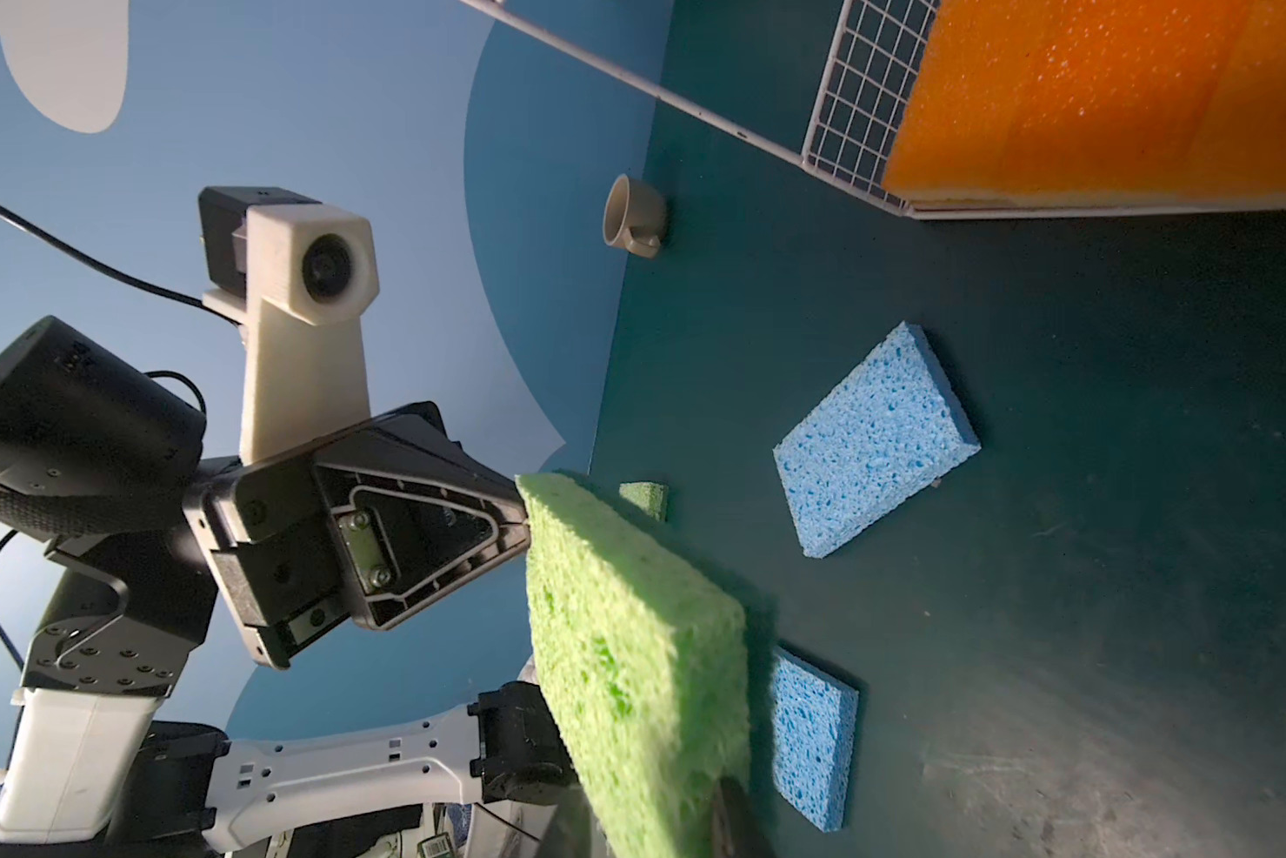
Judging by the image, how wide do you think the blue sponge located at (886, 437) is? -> 7.6 cm
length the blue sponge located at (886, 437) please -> 11.6 cm
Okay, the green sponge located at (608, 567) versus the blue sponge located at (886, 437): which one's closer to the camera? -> the green sponge
